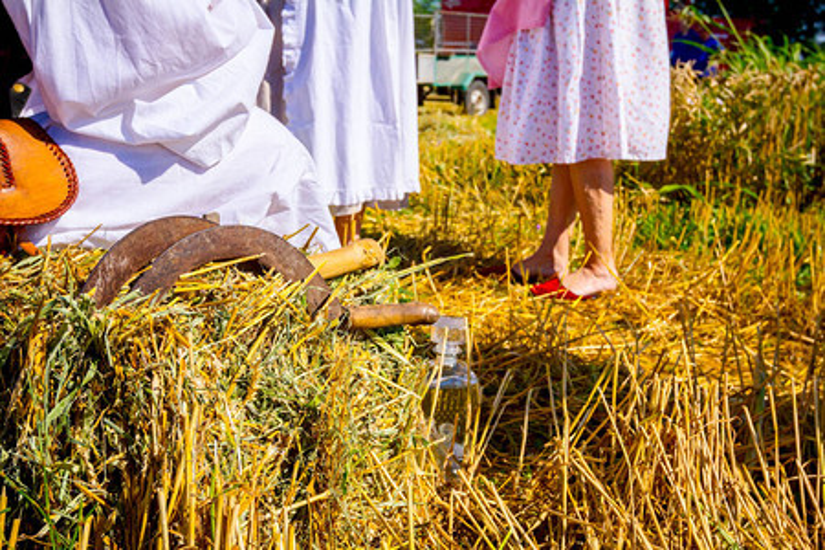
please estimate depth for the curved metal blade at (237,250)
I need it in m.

That's 1.71 m.

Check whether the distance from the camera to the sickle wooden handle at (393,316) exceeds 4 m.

no

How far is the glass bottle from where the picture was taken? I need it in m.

Around 2.04 m.

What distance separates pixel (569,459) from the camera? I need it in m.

Roughly 1.81 m.

